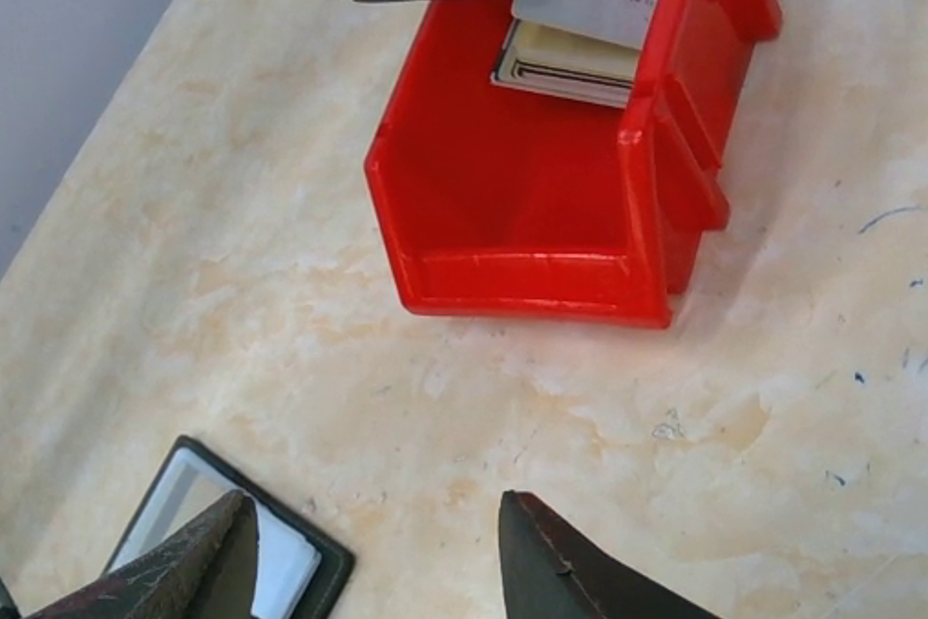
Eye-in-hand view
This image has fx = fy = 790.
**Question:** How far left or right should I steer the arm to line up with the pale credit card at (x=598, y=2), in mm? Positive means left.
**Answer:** -83

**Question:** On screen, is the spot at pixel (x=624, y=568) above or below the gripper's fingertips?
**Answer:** below

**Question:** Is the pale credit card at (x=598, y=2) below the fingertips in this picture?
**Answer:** no

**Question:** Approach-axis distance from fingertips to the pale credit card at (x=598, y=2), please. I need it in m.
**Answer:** 0.240

